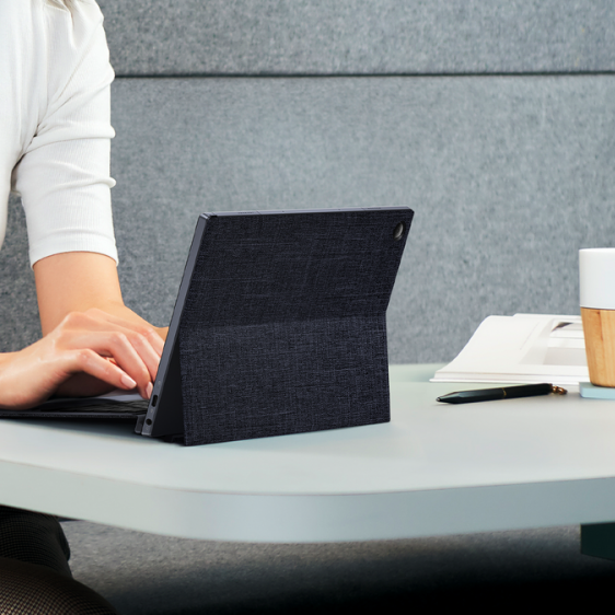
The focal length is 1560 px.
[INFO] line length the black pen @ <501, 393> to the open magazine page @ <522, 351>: 0.7 feet
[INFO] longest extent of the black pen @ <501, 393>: 0.4 feet
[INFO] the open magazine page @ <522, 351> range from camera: 5.6 feet
